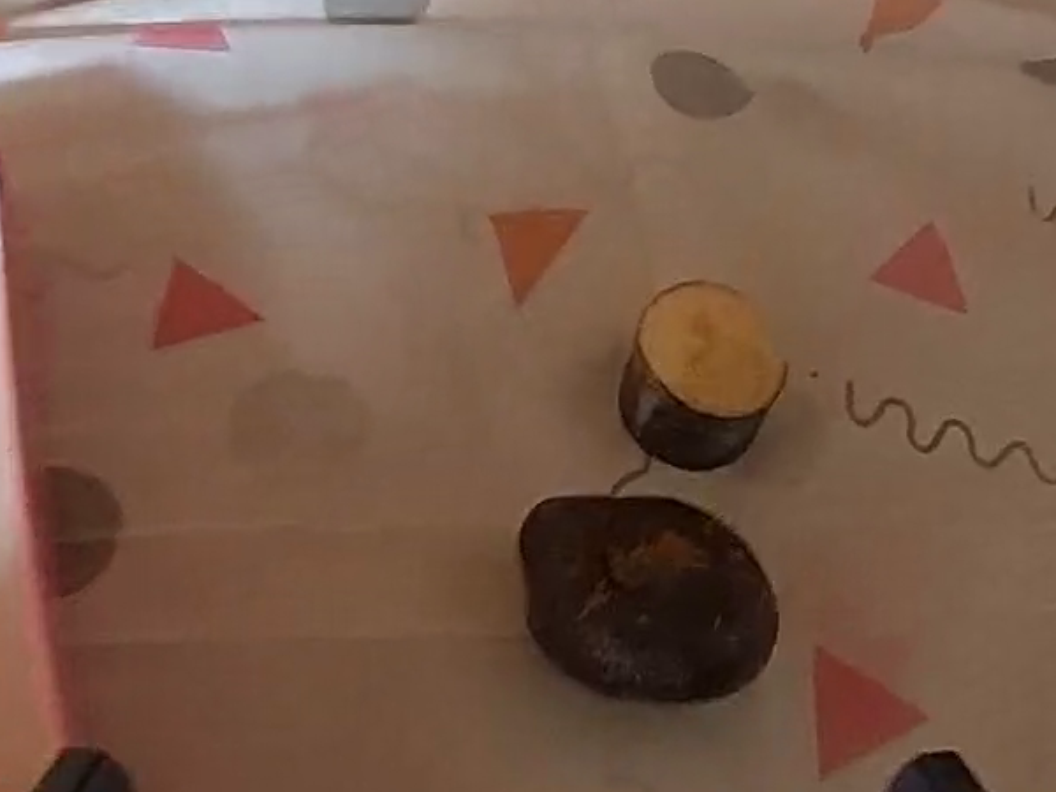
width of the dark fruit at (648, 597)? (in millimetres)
45

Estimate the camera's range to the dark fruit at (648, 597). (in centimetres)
18

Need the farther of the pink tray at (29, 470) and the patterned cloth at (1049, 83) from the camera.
patterned cloth

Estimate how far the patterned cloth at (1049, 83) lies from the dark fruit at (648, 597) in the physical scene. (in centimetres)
26

